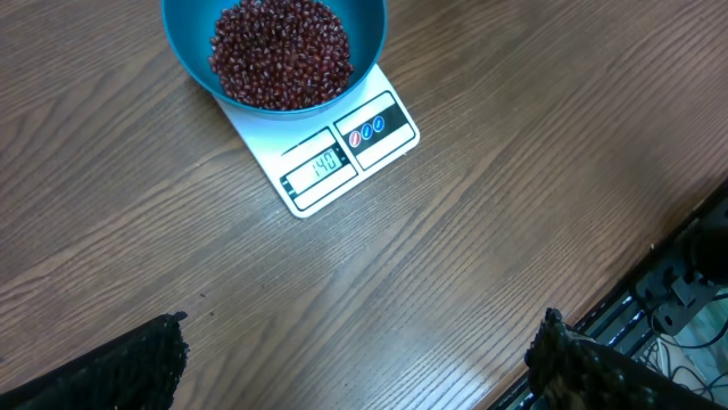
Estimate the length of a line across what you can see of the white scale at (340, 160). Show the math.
Actual span ≈ 15.3 cm
Opposite edges: (258, 162), (386, 78)
Span in the image = √((386 − 258)² + (162 − 78)²) = 153 px
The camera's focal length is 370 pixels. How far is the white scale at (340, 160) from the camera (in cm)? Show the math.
Depth = focal length × actual span ÷ span in the image = 370 × 15.3 ÷ 153 = 37.0 cm
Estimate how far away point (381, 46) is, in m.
0.29
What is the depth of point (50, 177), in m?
0.33
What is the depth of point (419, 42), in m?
0.41
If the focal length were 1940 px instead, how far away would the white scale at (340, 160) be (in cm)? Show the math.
Depth = focal length × actual span ÷ span in the image = 1940 × 15.3 ÷ 153 = 194.0 cm
